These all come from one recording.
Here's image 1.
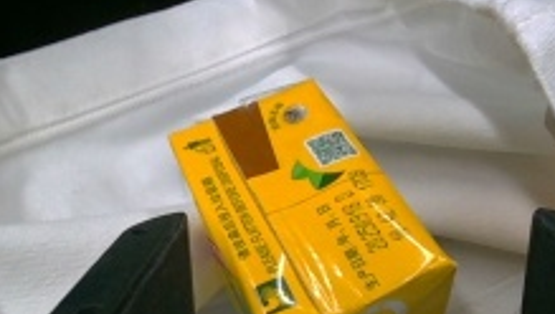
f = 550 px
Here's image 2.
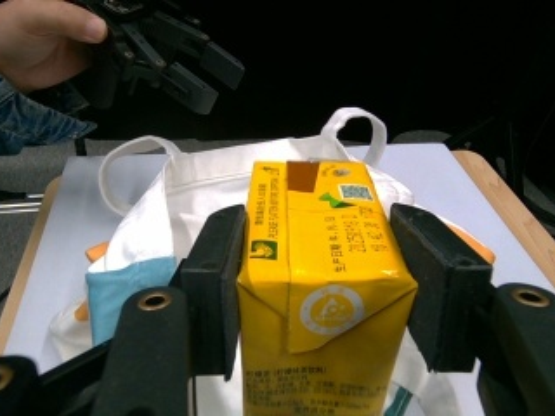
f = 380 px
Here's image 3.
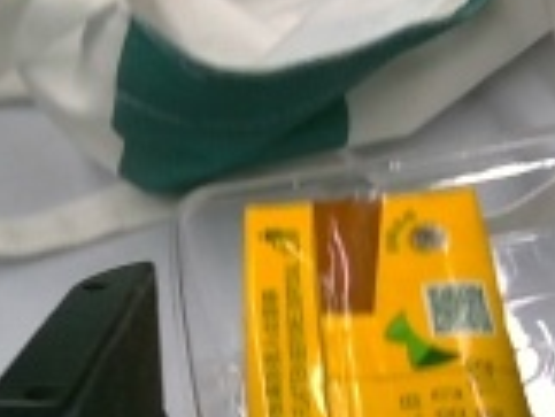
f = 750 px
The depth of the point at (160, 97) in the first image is 0.228 meters.
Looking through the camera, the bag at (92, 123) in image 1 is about 0.216 meters away.
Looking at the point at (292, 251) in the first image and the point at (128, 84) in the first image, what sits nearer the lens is the point at (292, 251) in the first image.
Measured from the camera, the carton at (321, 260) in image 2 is 0.074 meters away.
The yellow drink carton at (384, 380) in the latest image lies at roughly 0.104 meters from the camera.
